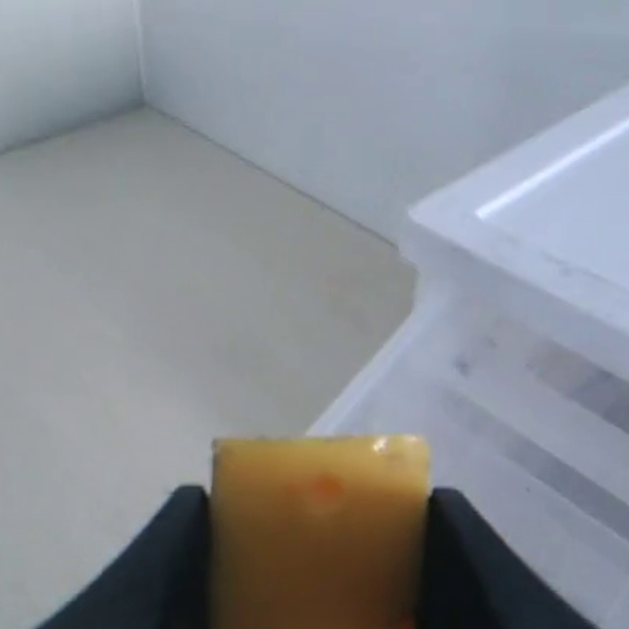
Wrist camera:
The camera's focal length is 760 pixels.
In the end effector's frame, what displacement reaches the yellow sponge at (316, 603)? Left: 1 mm / down: 2 mm / back: 12 mm.
